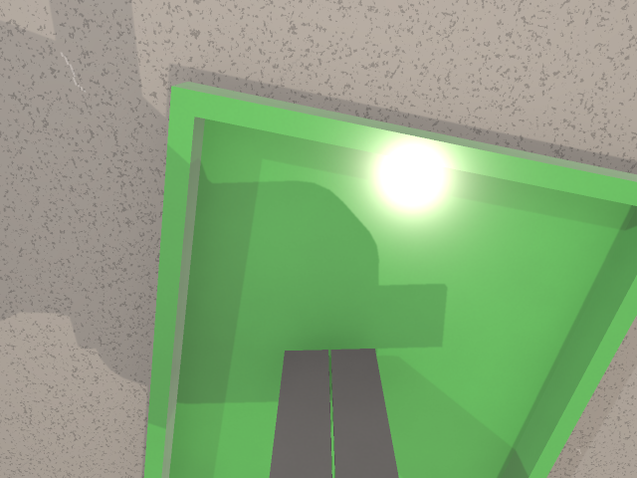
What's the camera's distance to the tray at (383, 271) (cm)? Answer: Around 13.9 cm.
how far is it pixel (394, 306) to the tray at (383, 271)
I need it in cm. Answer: Around 1.3 cm.
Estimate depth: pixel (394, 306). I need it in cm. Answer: Around 14.4 cm.
